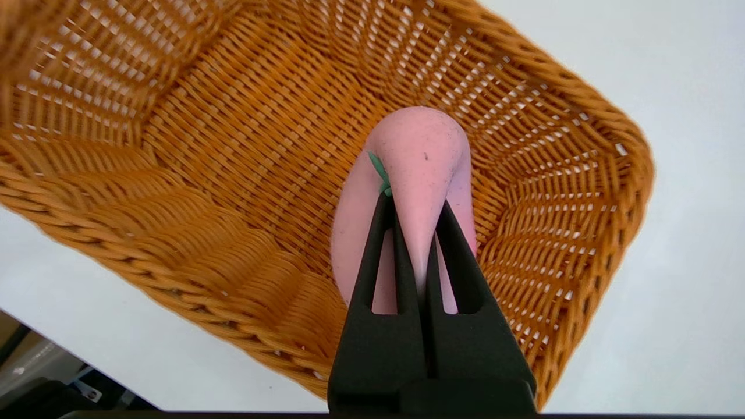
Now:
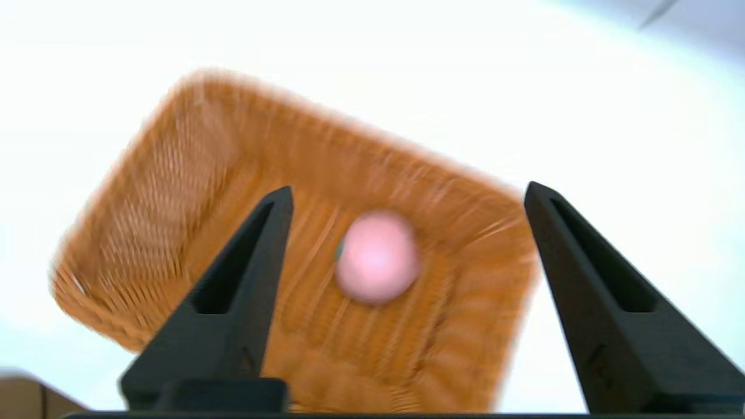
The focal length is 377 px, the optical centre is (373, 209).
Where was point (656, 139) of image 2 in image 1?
[714, 94]
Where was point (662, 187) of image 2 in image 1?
[705, 148]
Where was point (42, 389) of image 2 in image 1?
out of view
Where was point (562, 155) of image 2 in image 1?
[611, 89]
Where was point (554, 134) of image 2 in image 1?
[608, 63]
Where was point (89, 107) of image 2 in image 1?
out of view
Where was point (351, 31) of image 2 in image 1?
out of view
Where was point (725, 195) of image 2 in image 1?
out of view
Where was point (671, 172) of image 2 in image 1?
[719, 134]
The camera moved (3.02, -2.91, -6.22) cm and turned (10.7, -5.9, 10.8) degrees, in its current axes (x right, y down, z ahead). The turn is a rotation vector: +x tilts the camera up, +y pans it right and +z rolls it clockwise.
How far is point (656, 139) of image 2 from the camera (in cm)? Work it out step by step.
Match in image 1: (714, 94)
Lens distortion: small
Corrected for the turn = (714, 94) rotated by (-10.7, 5.9, -10.8) degrees = (746, 93)
Disparity in x = 746 - 656 = 90 px
Pixels from centre = 746 - 373 = 373 px
Depth = (focal length * move right - pixels from centre * move ahead) / disparity = (377 * 3.02 - 373 * (-6.22)) / 90 = (1138.54 - (-2320.06)) / 90 = 3458.6 / 90 = 38.4 cm
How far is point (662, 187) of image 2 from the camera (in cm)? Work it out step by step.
Match in image 1: (705, 148)
Lens distortion: small
Corrected for the turn = (705, 148) rotated by (-10.7, 5.9, -10.8) degrees = (757, 147)
Disparity in x = 757 - 662 = 95 px
Pixels from centre = 757 - 373 = 384 px
Depth = (focal length * move right - pixels from centre * move ahead) / disparity = (377 * 3.02 - 384 * (-6.22)) / 95 = (1138.54 - (-2388.48)) / 95 = 3527.02 / 95 = 37.1 cm
